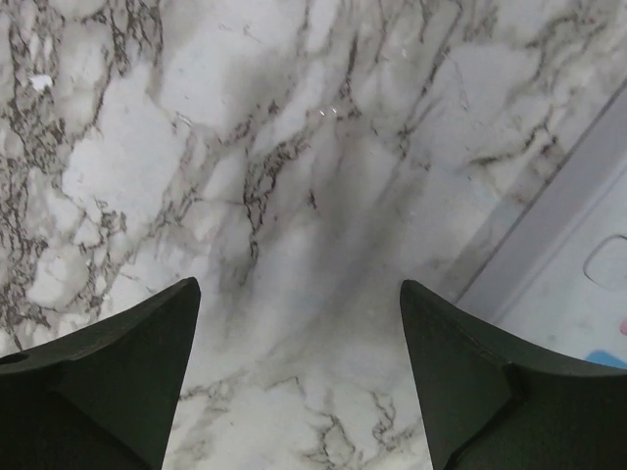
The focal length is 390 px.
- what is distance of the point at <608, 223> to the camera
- Along the camera's viewing axis, the point at <608, 223> is 5.4in out.
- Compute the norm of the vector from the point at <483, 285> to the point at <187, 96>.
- The point at <483, 285> and the point at <187, 96> are 5.3in apart.
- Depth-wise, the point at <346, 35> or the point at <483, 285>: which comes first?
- Of the point at <346, 35> and the point at <483, 285>, nearest the camera position is the point at <346, 35>.
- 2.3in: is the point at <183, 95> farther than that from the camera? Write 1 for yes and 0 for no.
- 1
